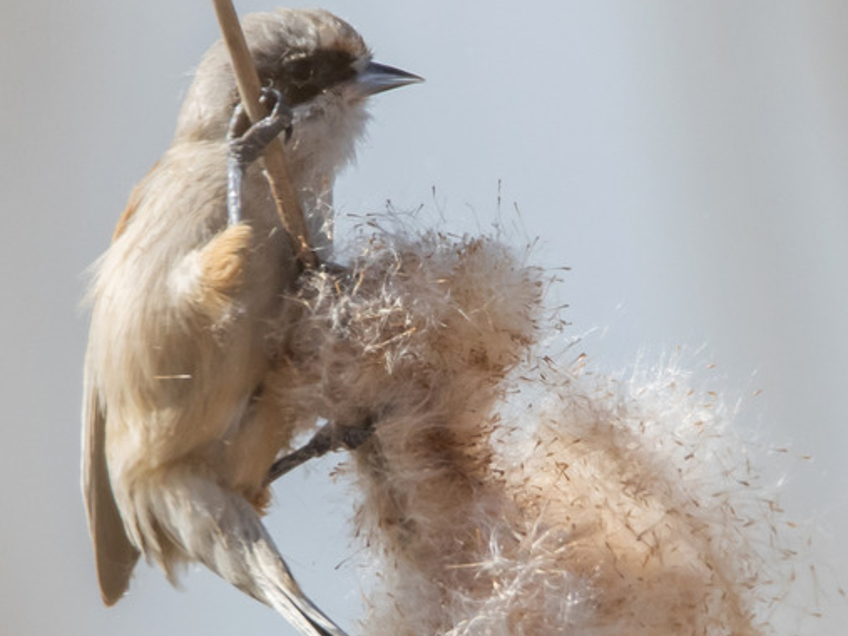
1. What's the distance from my viewpoint to the small bird? Give it in cm. Return JSON.
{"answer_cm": 17.4}
